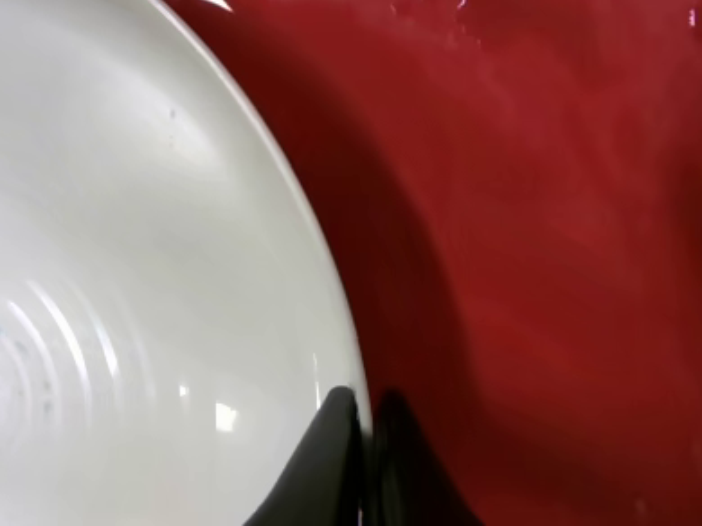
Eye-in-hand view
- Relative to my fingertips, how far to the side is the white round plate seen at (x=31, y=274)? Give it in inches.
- 2.5 inches left
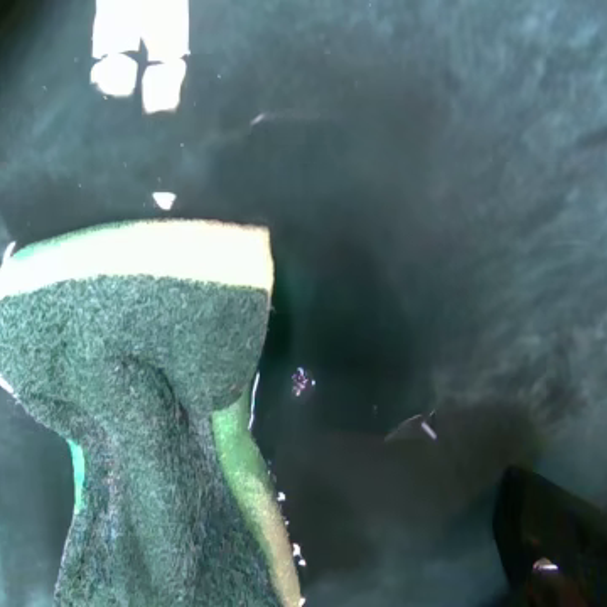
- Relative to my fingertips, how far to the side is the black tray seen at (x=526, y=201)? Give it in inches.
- 2.5 inches right
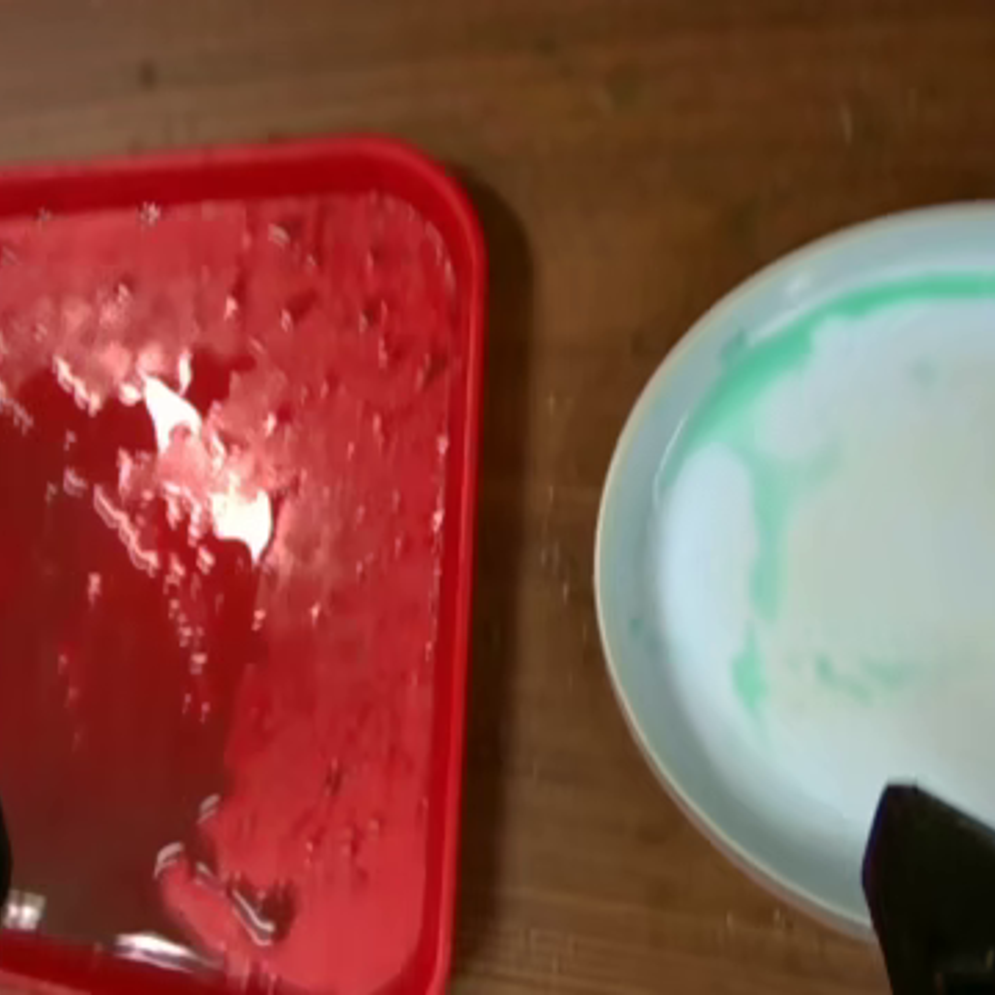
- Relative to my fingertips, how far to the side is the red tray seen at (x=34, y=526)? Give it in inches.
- 6.0 inches left
